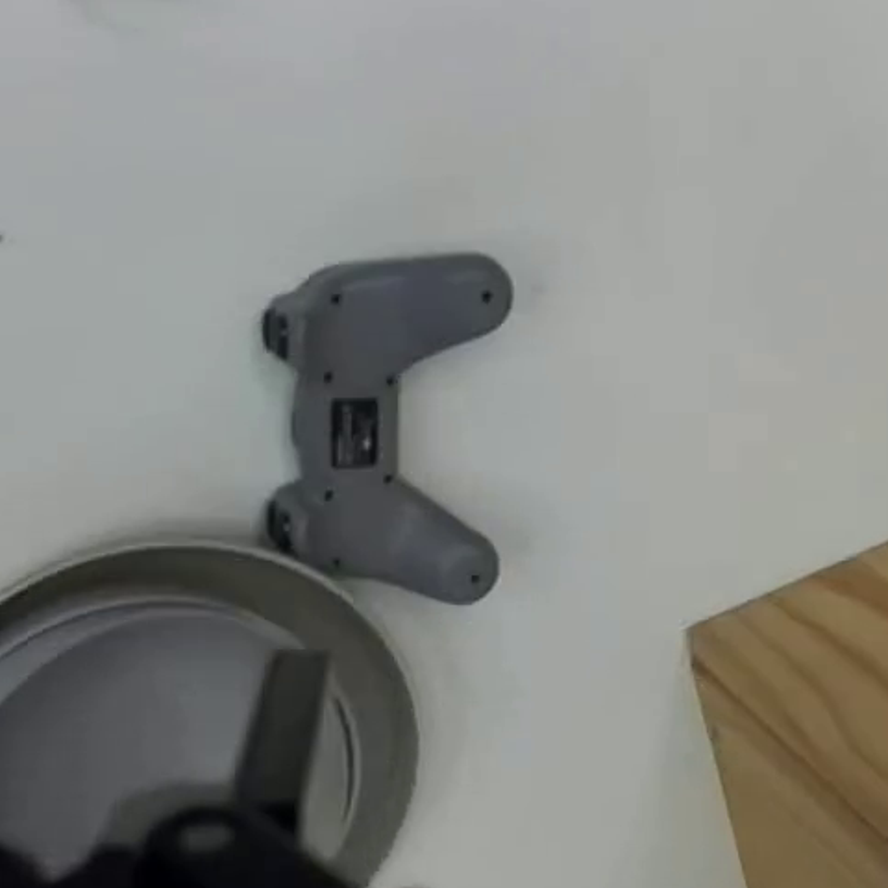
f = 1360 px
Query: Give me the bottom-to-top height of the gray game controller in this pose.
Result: roughly 49 mm
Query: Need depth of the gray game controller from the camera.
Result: roughly 530 mm
